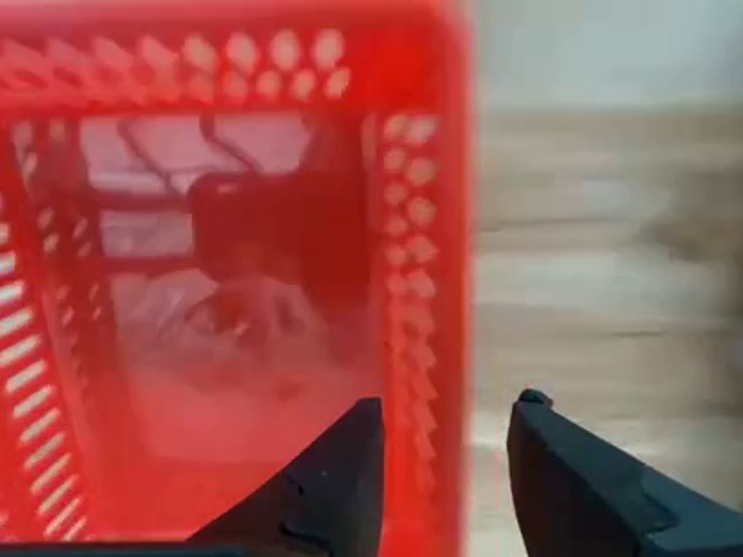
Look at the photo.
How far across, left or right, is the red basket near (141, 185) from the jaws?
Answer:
left: 0.076 m
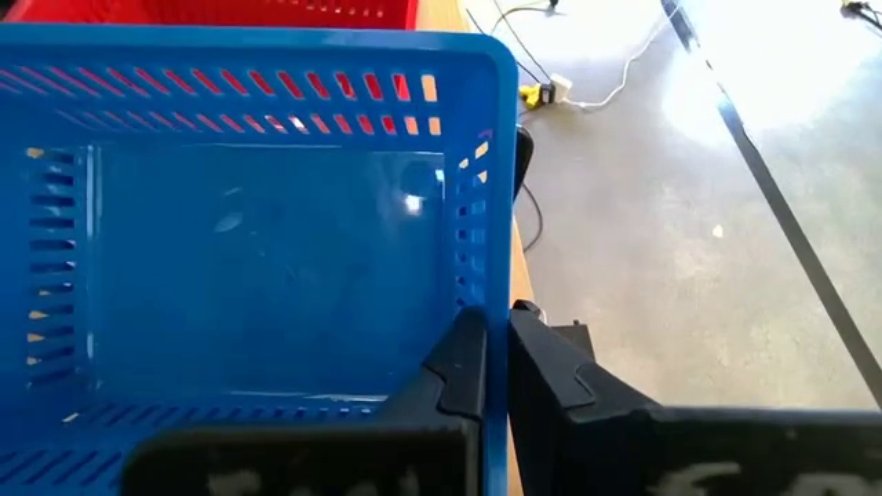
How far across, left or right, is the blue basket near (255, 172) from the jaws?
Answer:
left: 0.083 m
